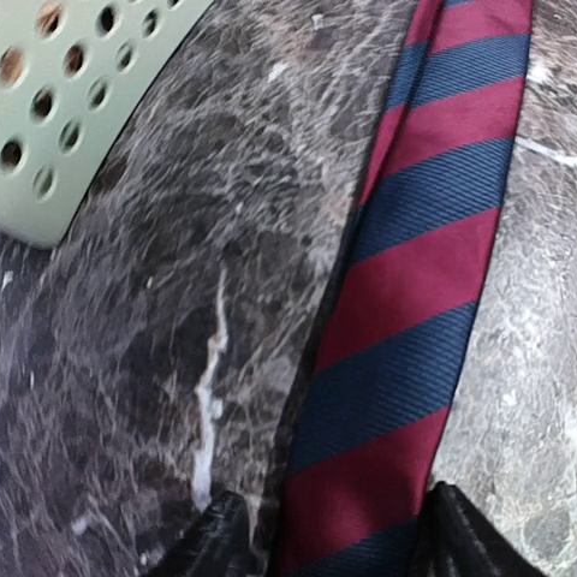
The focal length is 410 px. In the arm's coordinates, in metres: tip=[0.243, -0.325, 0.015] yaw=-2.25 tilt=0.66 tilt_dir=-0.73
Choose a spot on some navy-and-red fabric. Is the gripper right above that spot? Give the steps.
Navy-and-red fabric: at (392, 351)
Spot straight below the gripper: (339, 508)
Error right in the image ~ 0.012 m
Error up in the image ~ 0.039 m
Image right, in the arm's axes = (cos(yaw), sin(yaw)) = (cos(-2.25), sin(-2.25)) = (-0.628, -0.778)
Image up, in the arm's axes = (-sin(yaw), cos(yaw)) = (0.778, -0.628)
Move = error right * image right + error up * image up = 0.012 * (-0.628, -0.778) + 0.039 * (0.778, -0.628) = (0.023, -0.034) m
New position = tip + move = (0.243, -0.325) + (0.023, -0.034) = (0.266, -0.359) m
Length of the move = sqrt(0.023**2 + (-0.034)**2) = 0.041 m
Lined up (within 0.02 m)? 0.041 >= 0.02, so no
